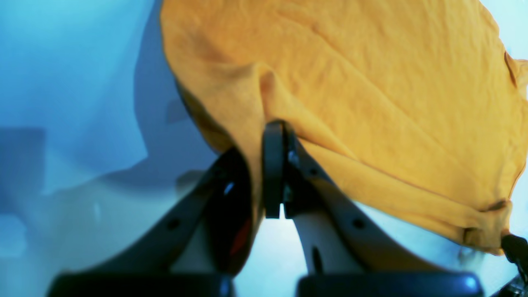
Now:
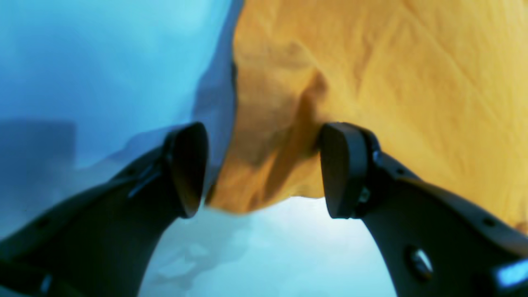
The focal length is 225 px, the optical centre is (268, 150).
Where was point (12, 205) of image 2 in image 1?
out of view
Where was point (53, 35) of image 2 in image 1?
out of view
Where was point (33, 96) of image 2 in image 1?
out of view
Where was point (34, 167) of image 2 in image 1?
out of view
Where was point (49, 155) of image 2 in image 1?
out of view
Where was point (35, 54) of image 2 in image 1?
out of view
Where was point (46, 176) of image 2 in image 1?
out of view
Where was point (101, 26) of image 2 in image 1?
out of view
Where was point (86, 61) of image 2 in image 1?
out of view
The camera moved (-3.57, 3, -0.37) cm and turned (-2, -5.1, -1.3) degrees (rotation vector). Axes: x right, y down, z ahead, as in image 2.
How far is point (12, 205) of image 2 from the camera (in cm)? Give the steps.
Same point in image 1: out of view, so can't triangulate
Depth ≈ 10.9 cm
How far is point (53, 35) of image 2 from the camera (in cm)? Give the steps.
Same point in image 1: out of view, so can't triangulate
Depth ≈ 10.0 cm
